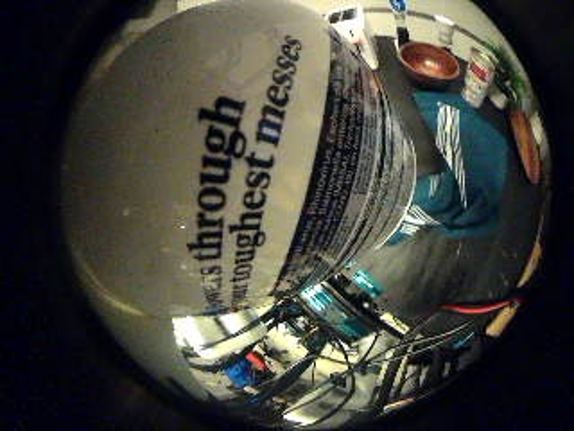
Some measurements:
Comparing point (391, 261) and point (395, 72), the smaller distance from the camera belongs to point (391, 261).
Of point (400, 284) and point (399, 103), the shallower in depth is point (400, 284).
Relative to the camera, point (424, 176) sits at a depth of 24 cm.
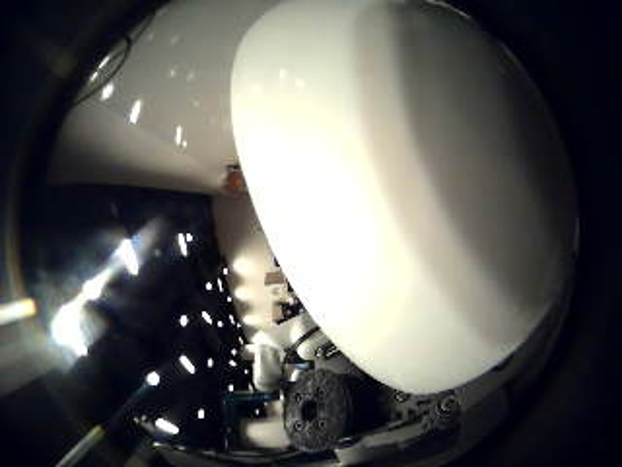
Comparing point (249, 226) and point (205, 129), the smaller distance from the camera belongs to point (205, 129).
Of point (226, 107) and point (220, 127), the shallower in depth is point (226, 107).
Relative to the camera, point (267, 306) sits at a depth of 588 cm.
